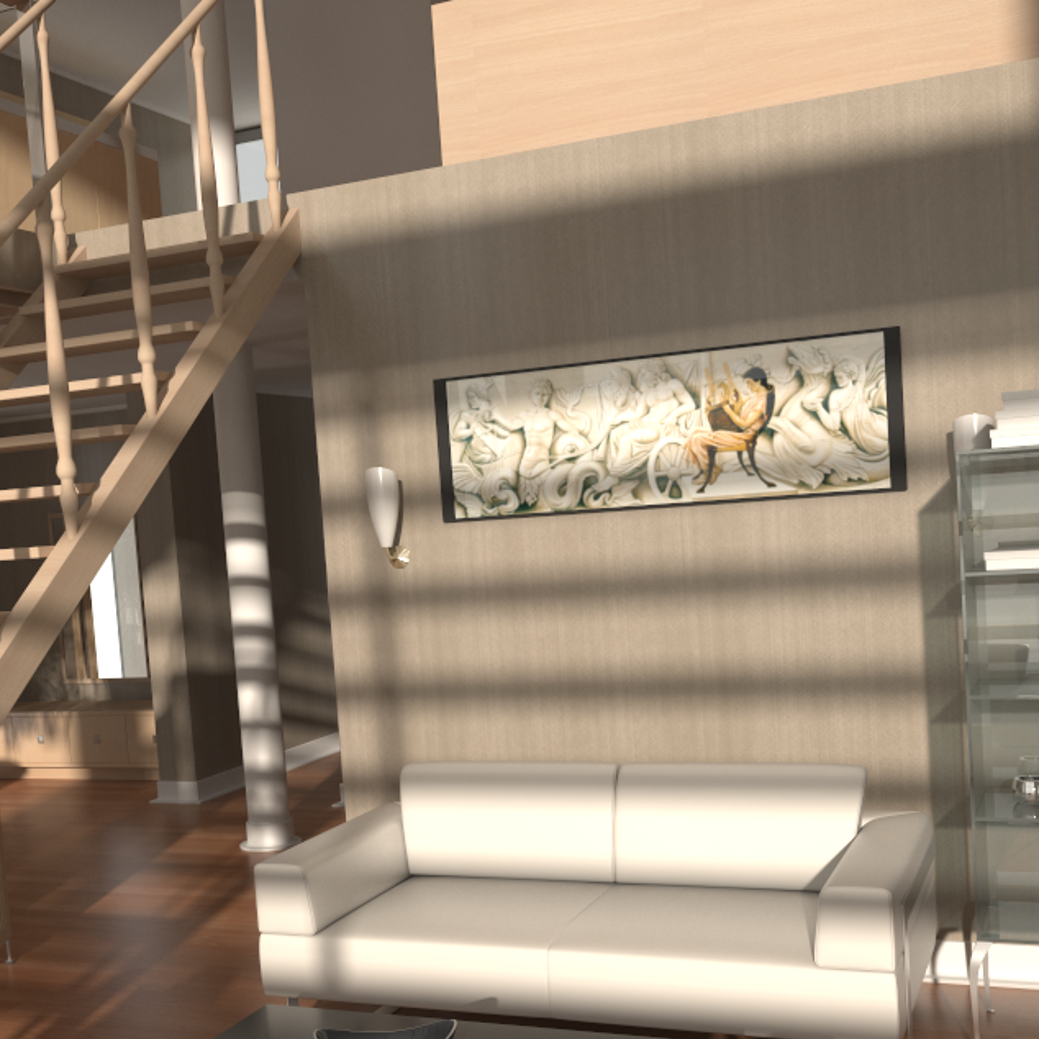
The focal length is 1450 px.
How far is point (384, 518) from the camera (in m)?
4.97
